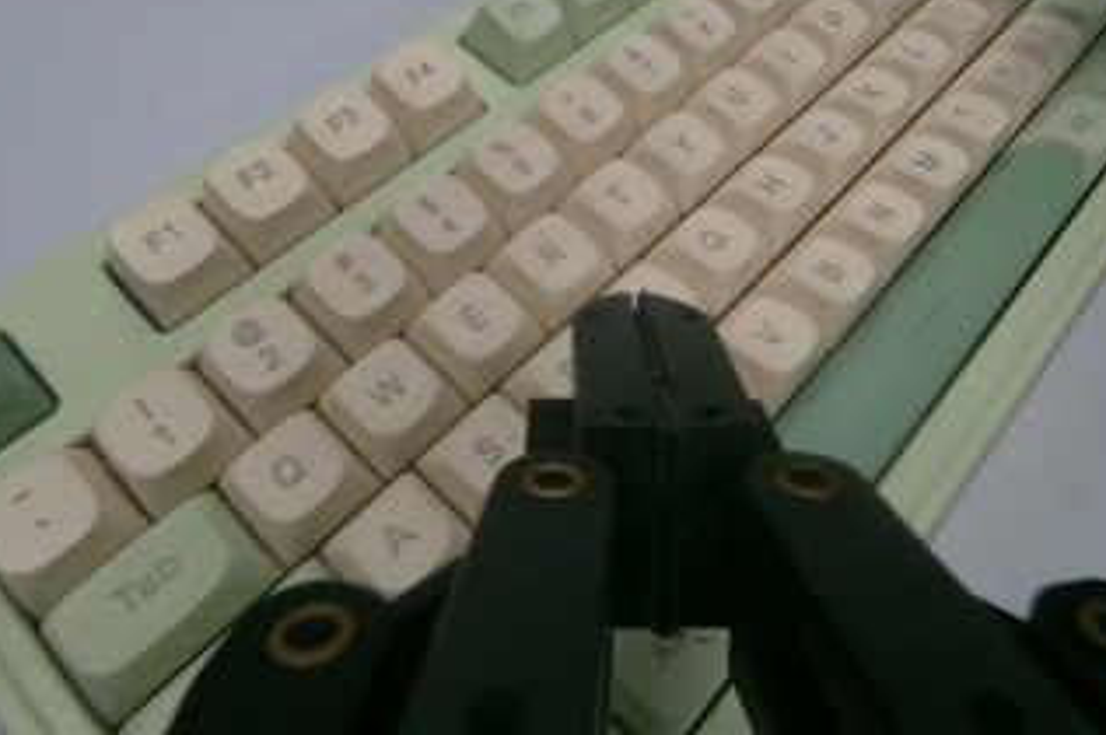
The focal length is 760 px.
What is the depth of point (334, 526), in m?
0.111
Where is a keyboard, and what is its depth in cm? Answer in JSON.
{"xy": [817, 113], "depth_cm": 15.7}
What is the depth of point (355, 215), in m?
0.139
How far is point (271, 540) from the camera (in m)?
0.108
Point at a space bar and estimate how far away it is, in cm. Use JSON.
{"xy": [859, 407], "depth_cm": 12.3}
